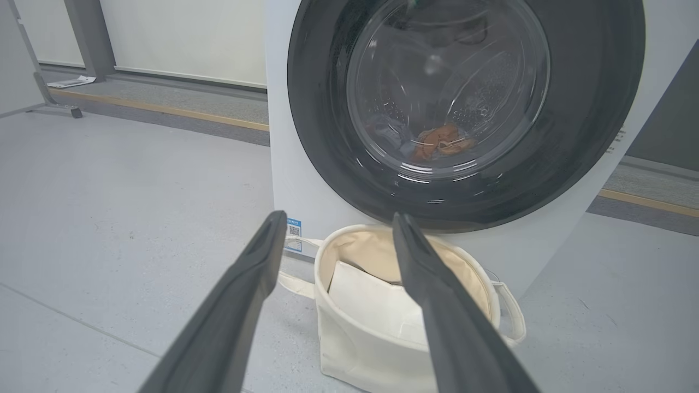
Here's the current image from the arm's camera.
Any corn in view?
No.

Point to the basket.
(349, 339)

